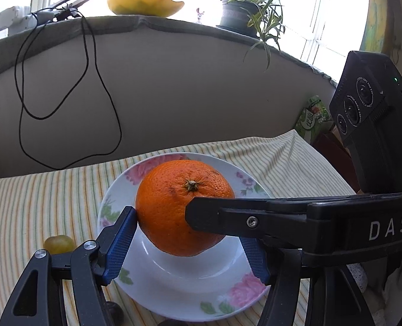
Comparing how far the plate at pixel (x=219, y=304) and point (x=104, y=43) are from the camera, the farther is point (x=104, y=43).
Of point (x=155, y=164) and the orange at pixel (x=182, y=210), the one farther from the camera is point (x=155, y=164).
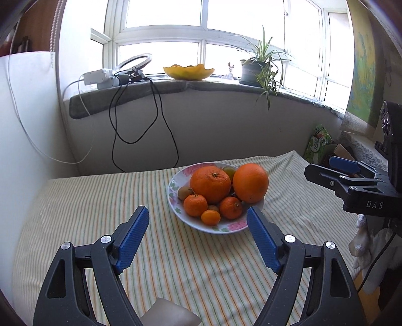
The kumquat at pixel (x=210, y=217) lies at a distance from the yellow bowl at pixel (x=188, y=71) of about 44.8 centimetres.
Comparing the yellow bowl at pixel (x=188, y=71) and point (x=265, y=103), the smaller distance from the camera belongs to the yellow bowl at pixel (x=188, y=71).
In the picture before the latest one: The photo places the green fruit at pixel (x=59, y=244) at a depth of 10.4 centimetres.
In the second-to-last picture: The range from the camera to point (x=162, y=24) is 27.9 centimetres.
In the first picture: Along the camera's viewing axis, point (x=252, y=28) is 38.9 centimetres out.
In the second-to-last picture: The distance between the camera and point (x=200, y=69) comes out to 39.4 centimetres.
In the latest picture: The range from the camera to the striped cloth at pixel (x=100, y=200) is 26.8 centimetres.
